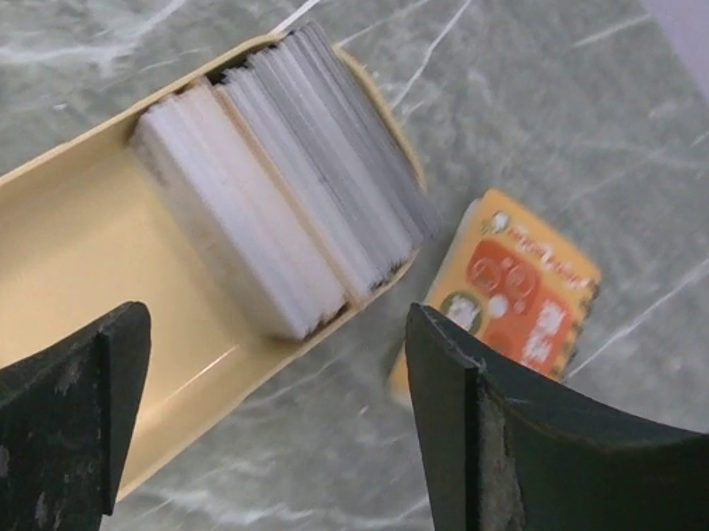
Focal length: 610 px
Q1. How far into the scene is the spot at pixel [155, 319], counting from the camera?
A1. ~228 mm

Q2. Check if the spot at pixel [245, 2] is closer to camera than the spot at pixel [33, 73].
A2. no

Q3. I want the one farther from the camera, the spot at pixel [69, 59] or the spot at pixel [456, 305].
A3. the spot at pixel [456, 305]

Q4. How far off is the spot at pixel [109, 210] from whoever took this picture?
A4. ~221 mm

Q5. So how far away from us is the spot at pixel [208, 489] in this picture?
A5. ~240 mm

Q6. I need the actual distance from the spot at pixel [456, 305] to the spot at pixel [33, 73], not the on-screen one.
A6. ~201 mm

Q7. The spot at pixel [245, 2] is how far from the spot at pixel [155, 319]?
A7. ~139 mm

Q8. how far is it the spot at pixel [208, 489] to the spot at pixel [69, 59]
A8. ~176 mm

